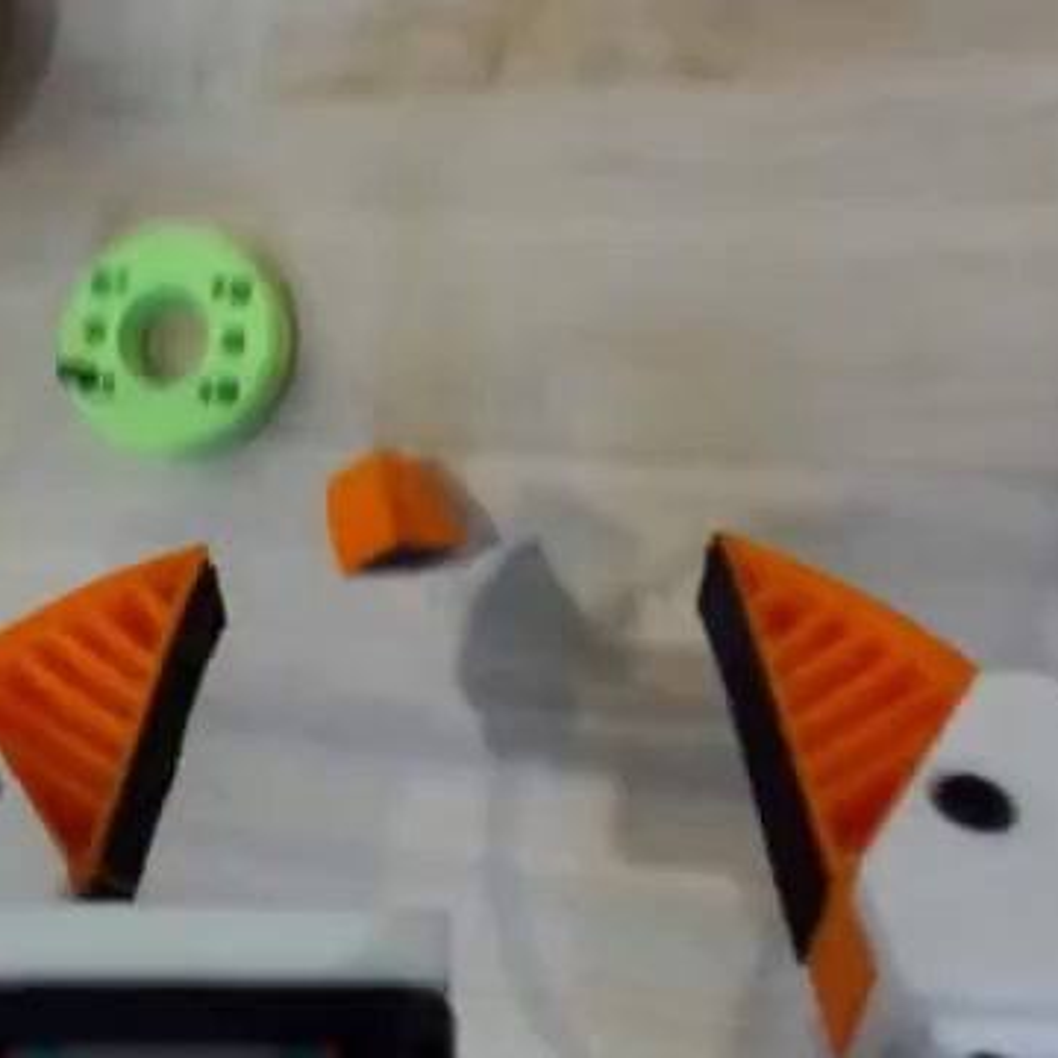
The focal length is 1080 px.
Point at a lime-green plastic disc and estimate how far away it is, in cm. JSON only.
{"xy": [174, 268], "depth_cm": 39.9}
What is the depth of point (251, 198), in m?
0.415
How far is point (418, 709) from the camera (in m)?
0.389
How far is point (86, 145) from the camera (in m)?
0.434
